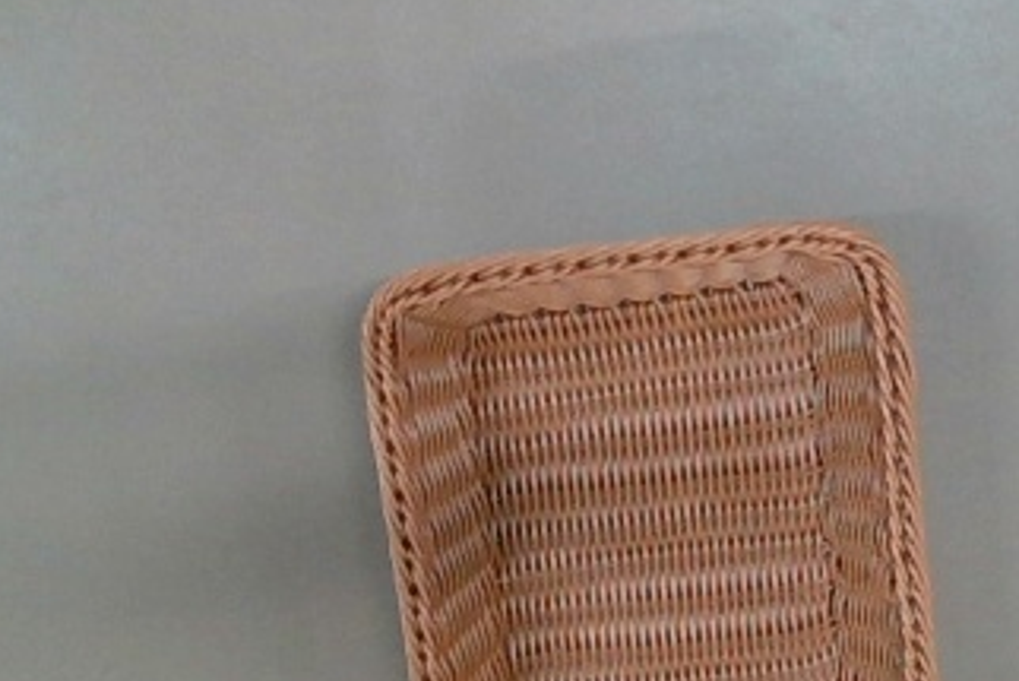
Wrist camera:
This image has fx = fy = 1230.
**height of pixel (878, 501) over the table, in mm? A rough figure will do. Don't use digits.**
fifty millimetres

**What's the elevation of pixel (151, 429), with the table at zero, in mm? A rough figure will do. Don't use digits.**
zero millimetres

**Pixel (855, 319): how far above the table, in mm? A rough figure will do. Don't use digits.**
forty-two millimetres

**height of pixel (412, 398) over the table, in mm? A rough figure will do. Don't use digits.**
thirty-six millimetres

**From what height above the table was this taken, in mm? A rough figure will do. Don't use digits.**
five hundred ninety-five millimetres

